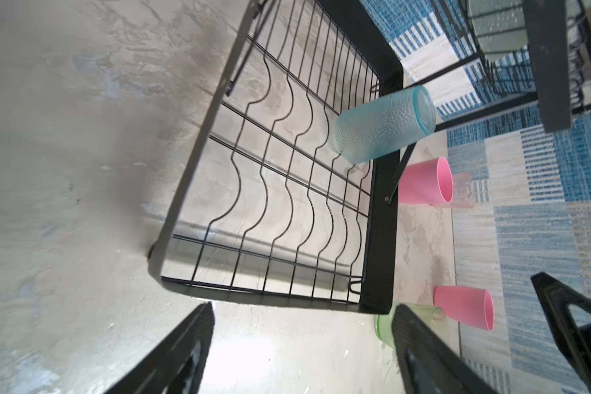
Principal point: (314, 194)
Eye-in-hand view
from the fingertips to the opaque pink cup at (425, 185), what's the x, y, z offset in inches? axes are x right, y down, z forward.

(8.6, -2.3, 11.7)

